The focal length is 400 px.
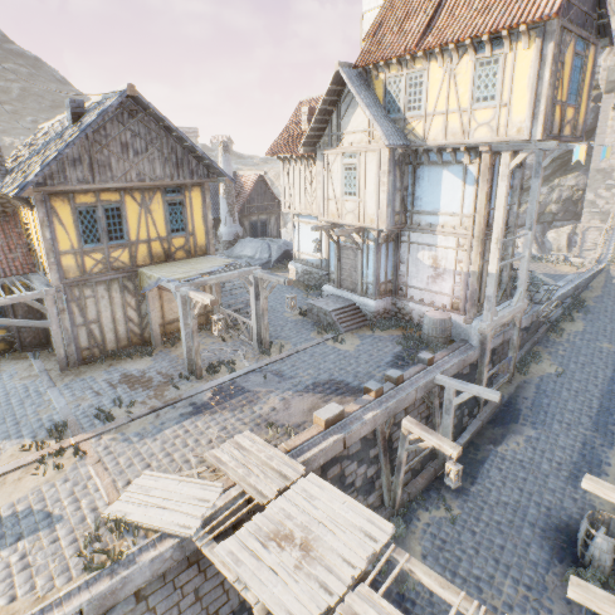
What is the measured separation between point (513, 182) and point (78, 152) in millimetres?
15031

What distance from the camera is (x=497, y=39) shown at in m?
11.4

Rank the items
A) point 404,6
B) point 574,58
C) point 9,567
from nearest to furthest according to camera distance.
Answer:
1. point 9,567
2. point 574,58
3. point 404,6

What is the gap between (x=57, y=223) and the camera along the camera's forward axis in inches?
478

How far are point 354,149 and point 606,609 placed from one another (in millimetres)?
14228

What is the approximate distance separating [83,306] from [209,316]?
492 centimetres

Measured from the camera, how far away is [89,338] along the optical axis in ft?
45.0

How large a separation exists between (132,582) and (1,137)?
85783 mm

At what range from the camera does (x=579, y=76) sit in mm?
12303

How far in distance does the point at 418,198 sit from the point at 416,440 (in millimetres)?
8622

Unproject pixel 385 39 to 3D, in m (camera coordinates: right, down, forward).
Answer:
(2.81, -9.71, 14.10)

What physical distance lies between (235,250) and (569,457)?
21305 mm

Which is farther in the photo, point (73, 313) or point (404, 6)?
point (404, 6)

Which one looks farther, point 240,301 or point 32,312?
point 240,301

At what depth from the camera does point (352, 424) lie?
10.6m

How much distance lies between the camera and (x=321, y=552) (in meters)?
6.94

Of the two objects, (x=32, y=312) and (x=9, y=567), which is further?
(x=32, y=312)

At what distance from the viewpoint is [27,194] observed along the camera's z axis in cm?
1070

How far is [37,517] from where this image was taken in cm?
793

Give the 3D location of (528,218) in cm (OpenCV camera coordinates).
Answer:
(813, -333, 1497)

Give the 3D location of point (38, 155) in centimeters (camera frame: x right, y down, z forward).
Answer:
(-924, -522, 1316)

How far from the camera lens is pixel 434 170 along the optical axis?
14428mm

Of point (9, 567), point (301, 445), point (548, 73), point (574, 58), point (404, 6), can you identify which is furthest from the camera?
point (404, 6)
